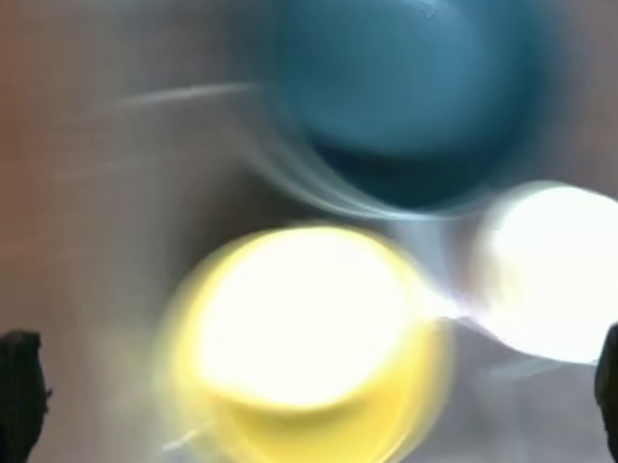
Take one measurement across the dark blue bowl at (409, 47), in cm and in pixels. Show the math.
True size ≈ 16.2 cm
Edge pixels: (259, 52), (558, 52)
Apparent size = 558 - 259 = 299 px
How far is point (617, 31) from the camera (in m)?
0.423
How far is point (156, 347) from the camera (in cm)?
32.7
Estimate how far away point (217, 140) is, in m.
0.356
